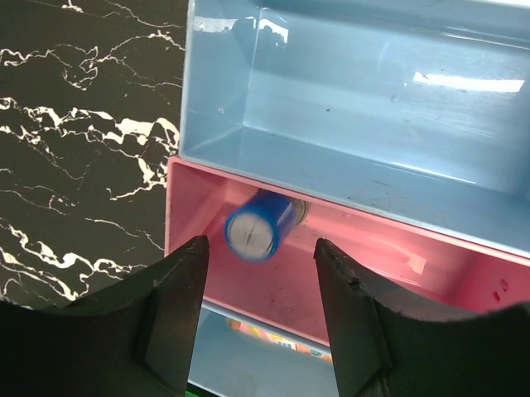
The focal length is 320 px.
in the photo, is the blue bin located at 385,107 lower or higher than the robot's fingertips Higher
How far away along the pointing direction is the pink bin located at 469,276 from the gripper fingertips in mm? 5 mm
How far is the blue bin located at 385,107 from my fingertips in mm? 96 mm
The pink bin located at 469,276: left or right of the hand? Right
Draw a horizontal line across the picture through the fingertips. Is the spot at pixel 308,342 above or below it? Below
